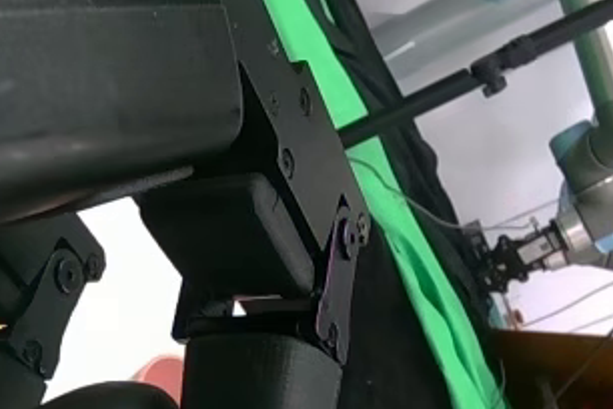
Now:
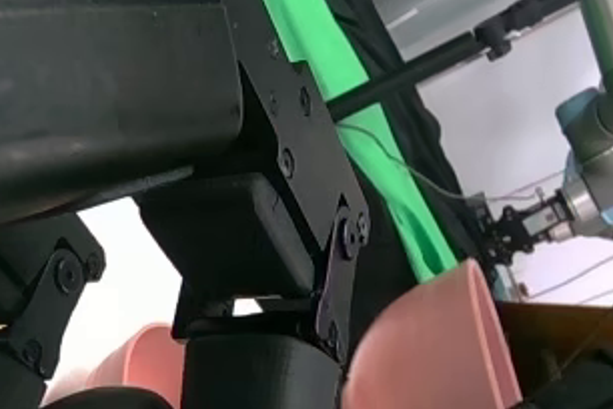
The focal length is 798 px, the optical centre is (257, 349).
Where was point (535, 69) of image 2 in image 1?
[529, 103]
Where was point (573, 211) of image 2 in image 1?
[567, 241]
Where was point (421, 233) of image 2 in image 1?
[418, 262]
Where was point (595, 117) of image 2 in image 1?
[589, 149]
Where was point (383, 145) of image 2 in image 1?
[381, 176]
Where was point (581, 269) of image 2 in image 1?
[575, 298]
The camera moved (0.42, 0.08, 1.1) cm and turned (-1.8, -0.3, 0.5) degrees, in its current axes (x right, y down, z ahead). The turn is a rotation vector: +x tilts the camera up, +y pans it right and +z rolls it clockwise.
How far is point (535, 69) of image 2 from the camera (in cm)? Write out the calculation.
Same point in image 1: (529, 103)
Lens distortion: small
Corrected for the turn = (529, 103) rotated by (1.8, 0.3, -0.5) degrees = (534, 72)
Parallax in y = 72 - 69 = 3 px, too small to triangulate
Depth by eye: about 185.5 cm
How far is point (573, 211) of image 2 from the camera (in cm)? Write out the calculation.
Same point in image 1: (567, 241)
Lens distortion: small
Corrected for the turn = (567, 241) rotated by (1.8, 0.3, -0.5) degrees = (572, 212)
Parallax in x = 572 - 573 = -1 px, too small to triangulate
Depth by eye: about 133.8 cm
